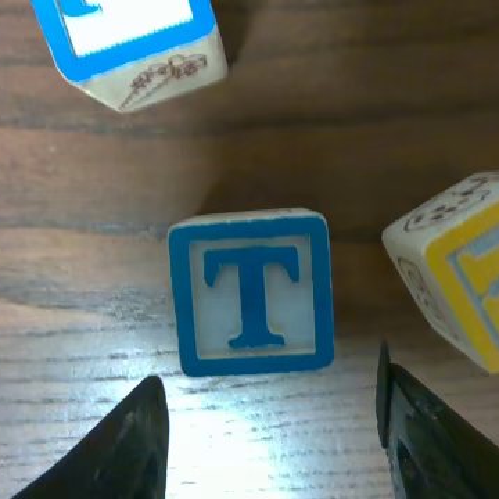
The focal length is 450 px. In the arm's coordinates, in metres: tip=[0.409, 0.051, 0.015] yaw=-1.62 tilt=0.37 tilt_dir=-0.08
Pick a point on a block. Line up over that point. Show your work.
Block: pixel (494, 248)
Going straight down, the gripper lands at: (261, 374)
Error right in the image ≈ 0.042 m
Error up in the image ≈ 0.035 m
Image right, in the arm's axes = (cos(yaw), sin(yaw)) = (cos(-1.62), sin(-1.62)) = (-0.049, -0.999)
Image up, in the arm's axes = (-sin(yaw), cos(yaw)) = (0.999, -0.049)
Move = error right × image right + error up × image up = 0.042 × (-0.049, -0.999) + 0.035 × (0.999, -0.049) = (0.033, -0.044) m
Target = tip + move = (0.409, 0.051) + (0.033, -0.044) = (0.442, 0.007) m
Distance to move = √(0.033² + (-0.044)²) = 0.055 m
Lined up before the move (within 0.02 m)? 0.055 ≥ 0.02, so no
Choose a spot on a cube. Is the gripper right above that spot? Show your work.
Cube: pixel (136, 49)
Going straight down, the gripper lands at: (261, 374)
Error right in the image ≈ -0.023 m
Error up in the image ≈ 0.070 m
Image right, in the arm's axes = (cos(yaw), sin(yaw)) = (cos(-1.62), sin(-1.62)) = (-0.049, -0.999)
Image up, in the arm's axes = (-sin(yaw), cos(yaw)) = (0.999, -0.049)
Move = error right × image right + error up × image up = -0.023 × (-0.049, -0.999) + 0.070 × (0.999, -0.049) = (0.071, 0.020) m
Target = tip + move = (0.409, 0.051) + (0.071, 0.020) = (0.480, 0.071) m
Distance to move = √(0.071² + 0.020²) = 0.074 m
Lined up (within 0.02 m)? 0.074 ≥ 0.02, so no
